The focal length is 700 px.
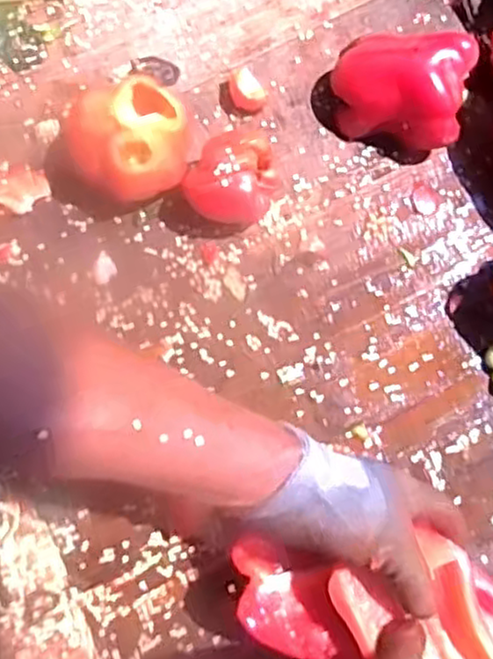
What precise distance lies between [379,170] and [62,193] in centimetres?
25.5

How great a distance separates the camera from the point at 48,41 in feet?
1.83

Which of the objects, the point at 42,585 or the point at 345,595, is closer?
the point at 345,595

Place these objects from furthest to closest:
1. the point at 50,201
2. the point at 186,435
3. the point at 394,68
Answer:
1. the point at 50,201
2. the point at 394,68
3. the point at 186,435

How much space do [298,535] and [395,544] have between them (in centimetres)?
5.2

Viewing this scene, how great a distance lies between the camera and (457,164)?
54.9 cm

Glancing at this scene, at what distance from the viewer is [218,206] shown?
0.50m

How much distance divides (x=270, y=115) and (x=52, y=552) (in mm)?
365

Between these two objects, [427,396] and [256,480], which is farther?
[427,396]

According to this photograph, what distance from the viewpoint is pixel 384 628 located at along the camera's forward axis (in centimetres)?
44.0

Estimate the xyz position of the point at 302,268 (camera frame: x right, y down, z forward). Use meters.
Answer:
(0.044, -0.049, 0.538)

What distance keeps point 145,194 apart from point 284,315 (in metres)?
0.14

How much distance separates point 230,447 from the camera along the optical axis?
35.1 cm

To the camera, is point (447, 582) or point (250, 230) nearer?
point (447, 582)

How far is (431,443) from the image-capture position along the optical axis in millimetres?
530

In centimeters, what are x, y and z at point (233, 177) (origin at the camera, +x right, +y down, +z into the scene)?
(-0.9, -11.0, 48.7)

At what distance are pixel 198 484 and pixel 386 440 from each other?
21.1 cm

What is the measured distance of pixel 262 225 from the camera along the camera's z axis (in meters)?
0.55

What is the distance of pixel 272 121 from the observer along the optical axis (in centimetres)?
55.5

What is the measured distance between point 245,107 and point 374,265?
163mm

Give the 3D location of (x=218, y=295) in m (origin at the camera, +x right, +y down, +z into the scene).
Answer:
(-0.021, -0.029, 0.538)

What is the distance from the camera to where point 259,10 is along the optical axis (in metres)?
0.56

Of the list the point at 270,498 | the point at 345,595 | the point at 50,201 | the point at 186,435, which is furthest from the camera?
the point at 50,201
